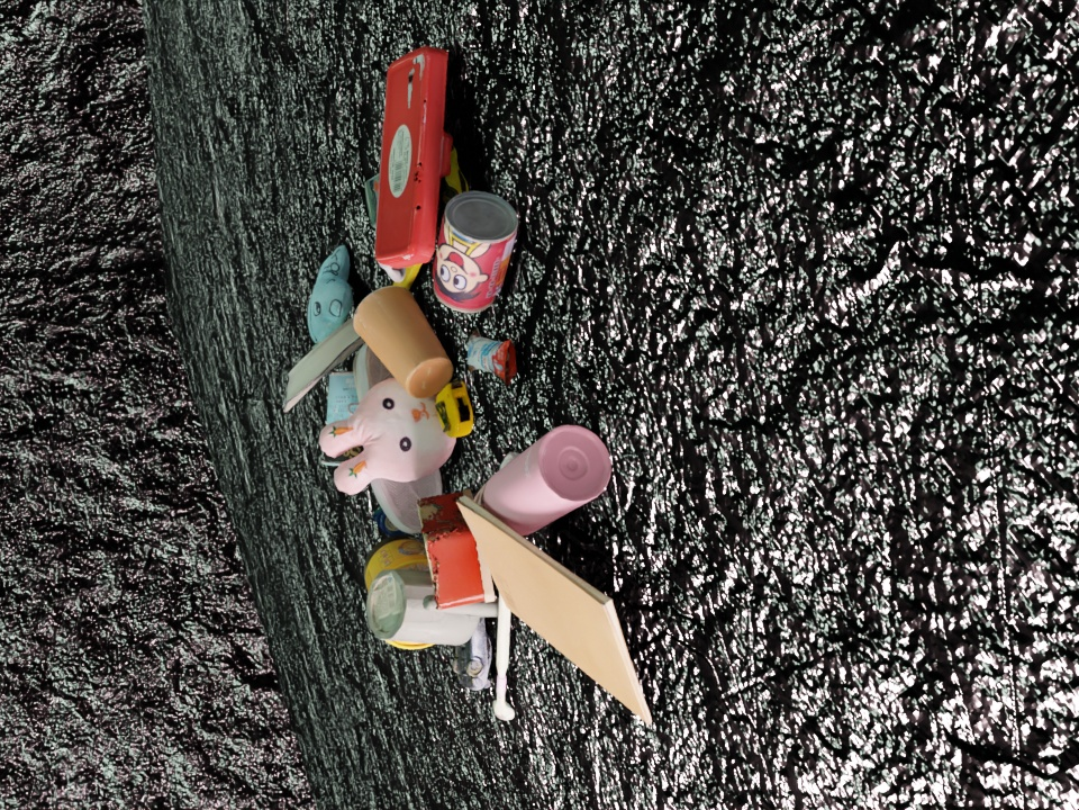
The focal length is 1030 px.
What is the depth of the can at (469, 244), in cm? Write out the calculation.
Opposite edges: (487, 192), (460, 311)
True size across the view ~ 11.1 cm
Size in the image = sqrt((487 - 460)**2 + (311 - 192)**2) = 122 px
Distance = focal length * true size / size in the image = 1030 * 11.1 / 122 = 93.7 cm
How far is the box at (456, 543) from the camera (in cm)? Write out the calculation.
Opposite edges: (443, 494), (465, 605)
True size across the view ~ 12.0 cm
Size in the image = sqrt((465 - 443)**2 + (605 - 494)**2) = 113 px
Distance = focal length * true size / size in the image = 1030 * 12.0 / 113 = 109.4 cm
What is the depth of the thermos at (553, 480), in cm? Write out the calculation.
Opposite edges: (492, 514), (603, 442)
True size across the view ~ 11.8 cm
Size in the image = sqrt((603 - 492)**2 + (514 - 442)**2) = 132 px
Distance = focal length * true size / size in the image = 1030 * 11.8 / 132 = 92.1 cm
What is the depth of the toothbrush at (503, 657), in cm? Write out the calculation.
Opposite edges: (500, 595), (504, 721)
True size across the view ~ 14.0 cm
Size in the image = sqrt((504 - 500)**2 + (721 - 595)**2) = 126 px
Distance = focal length * true size / size in the image = 1030 * 14.0 / 126 = 114.4 cm
